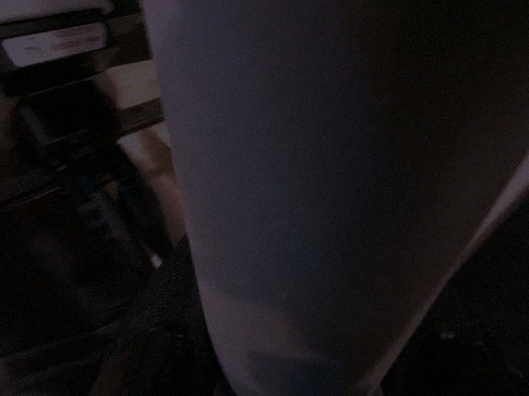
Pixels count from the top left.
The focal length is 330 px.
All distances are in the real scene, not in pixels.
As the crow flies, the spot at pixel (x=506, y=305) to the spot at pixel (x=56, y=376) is 0.222 metres.
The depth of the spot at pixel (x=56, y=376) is 0.133 metres.
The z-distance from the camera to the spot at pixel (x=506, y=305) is 0.174 metres.
